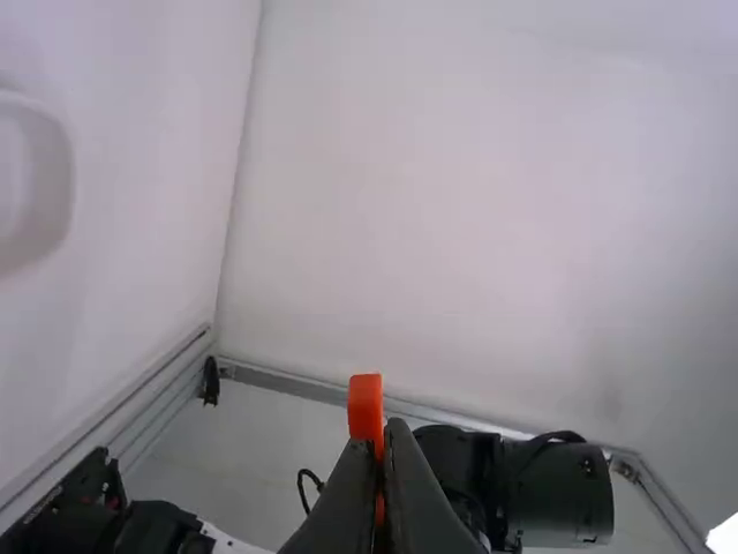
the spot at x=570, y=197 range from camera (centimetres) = 89.8
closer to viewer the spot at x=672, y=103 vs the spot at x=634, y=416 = spot at x=672, y=103
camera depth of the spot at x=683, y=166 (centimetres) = 87.6
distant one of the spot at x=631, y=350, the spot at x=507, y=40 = spot at x=631, y=350
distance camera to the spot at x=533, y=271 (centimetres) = 93.9
